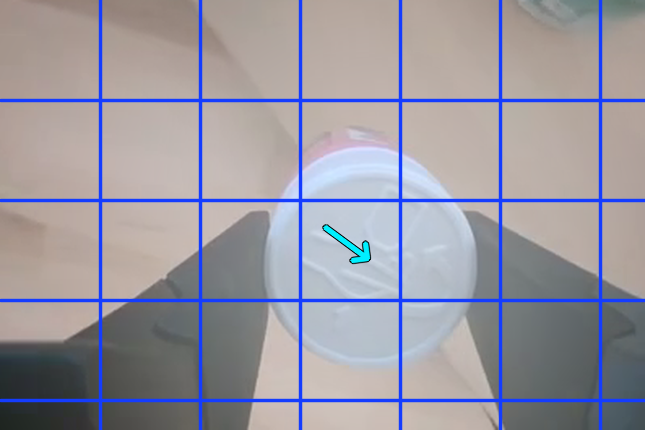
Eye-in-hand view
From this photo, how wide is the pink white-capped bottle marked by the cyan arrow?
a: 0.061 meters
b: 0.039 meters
b
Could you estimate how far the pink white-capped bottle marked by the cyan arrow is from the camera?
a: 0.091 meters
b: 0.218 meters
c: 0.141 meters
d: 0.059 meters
a
